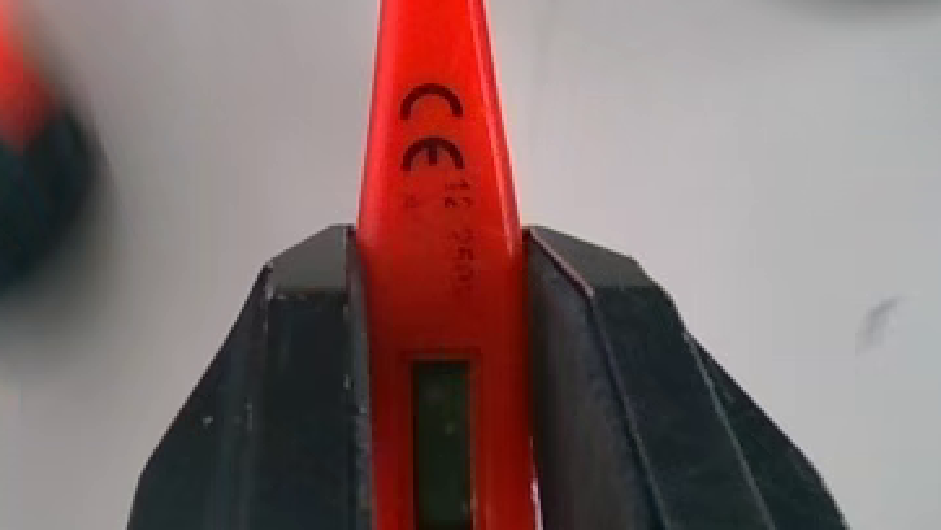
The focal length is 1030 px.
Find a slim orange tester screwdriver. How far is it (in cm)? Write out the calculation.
Position in the image: (440, 240)
Endpoints: (359, 219), (515, 216)
Apparent size = sqrt((515 - 359)**2 + (219 - 216)**2) = 156 px
Actual size ~ 1.4 cm
Distance from the camera = focal length * actual size / apparent size = 1030 * 1.4 / 156 = 9.2 cm
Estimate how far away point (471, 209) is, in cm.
9.1
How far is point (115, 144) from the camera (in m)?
0.136
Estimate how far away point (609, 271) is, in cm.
8.8
